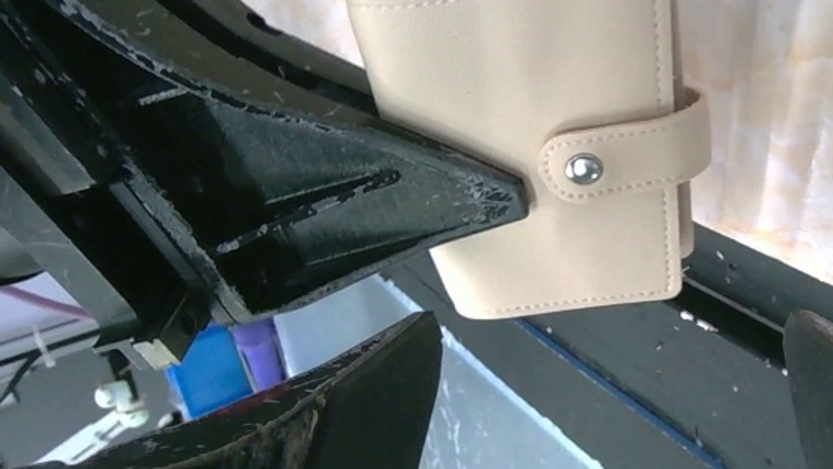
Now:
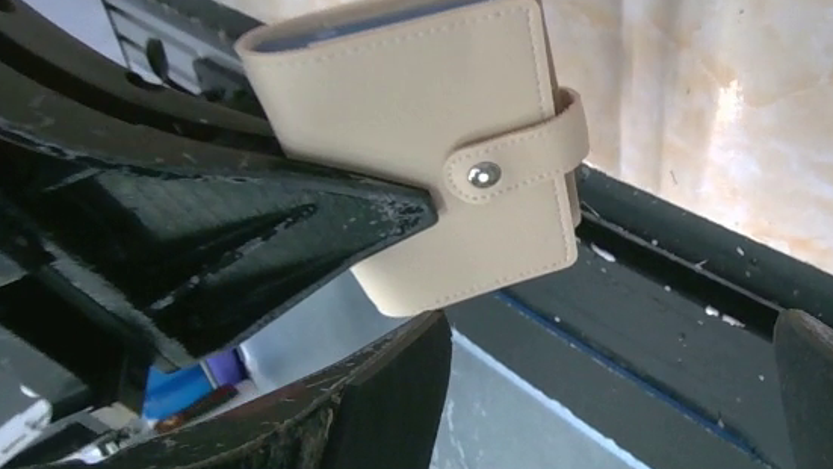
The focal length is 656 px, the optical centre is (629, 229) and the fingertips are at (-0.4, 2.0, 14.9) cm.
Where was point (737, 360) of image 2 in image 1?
[712, 370]
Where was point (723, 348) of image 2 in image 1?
[699, 357]
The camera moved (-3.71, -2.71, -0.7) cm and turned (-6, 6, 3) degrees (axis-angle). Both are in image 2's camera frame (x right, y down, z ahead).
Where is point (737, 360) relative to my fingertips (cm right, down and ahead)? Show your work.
In image 1: (712, 370)
Lens distortion: small
Corrected for the turn = (712, 370) rotated by (6, -6, -3) degrees = (647, 296)
Disparity in x = 647 − 737 = -90 px
Pixels from centre = 647 − 629 = 18 px
Depth = (focal length × move right − pixels from centre × move ahead) ÷ disparity = (656 × (-3.71) − 18 × (-0.7)) ÷ (-90) = (-2433.76 − (-12.6)) ÷ (-90) = -2421.16 ÷ (-90) = 26.9 cm
Right of the camera = (x − centre x) × depth ÷ focal length = (737 − 629) × 26.9 ÷ 656 = 4.4 cm
Down from the camera = (y − centre y) × depth ÷ focal length = (360 − 229) × 26.9 ÷ 656 = 5.4 cm
Offset = (right, down, depth) − fingertips = (4.4, 5.4, 26.9) − (-0.4, 2.0, 14.9) = (4.8, 3.4, 12.0) cm
Between the fingers? no
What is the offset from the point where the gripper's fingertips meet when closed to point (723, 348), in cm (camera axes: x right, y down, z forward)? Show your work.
In image 1: (699, 357)
Lens distortion: small
Corrected for the turn = (699, 357) rotated by (6, -6, -3) degrees = (634, 284)
Disparity in x = 634 − 723 = -89 px
Pixels from centre = 634 − 629 = 5 px
Depth = (focal length × move right − pixels from centre × move ahead) ÷ disparity = (656 × (-3.71) − 5 × (-0.7)) ÷ (-89) = (-2433.76 − (-3.5)) ÷ (-89) = -2430.26 ÷ (-89) = 27.3 cm
Right of the camera = (x − centre x) × depth ÷ focal length = (723 − 629) × 27.3 ÷ 656 = 3.9 cm
Down from the camera = (y − centre y) × depth ÷ focal length = (348 − 229) × 27.3 ÷ 656 = 5.0 cm
Offset = (right, down, depth) − fingertips = (3.9, 5.0, 27.3) − (-0.4, 2.0, 14.9) = (4.3, 3.0, 12.4) cm
Between the fingers? no
